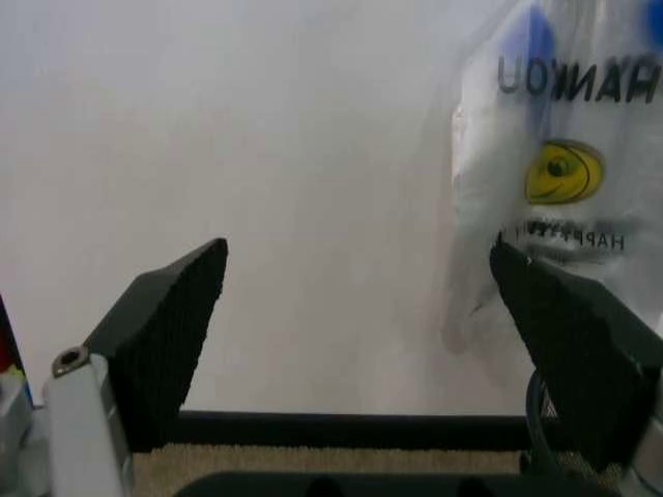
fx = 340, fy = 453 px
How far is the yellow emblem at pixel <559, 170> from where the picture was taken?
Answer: roughly 41.8 cm
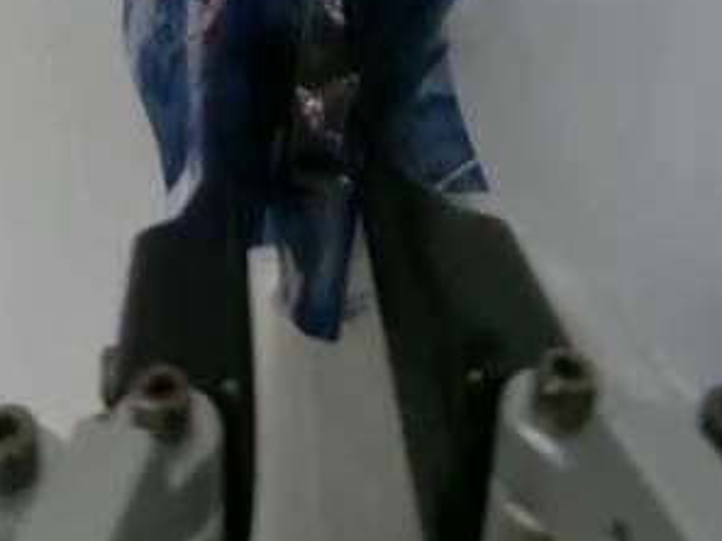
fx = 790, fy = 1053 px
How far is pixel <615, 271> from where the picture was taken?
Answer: roughly 16.6 cm
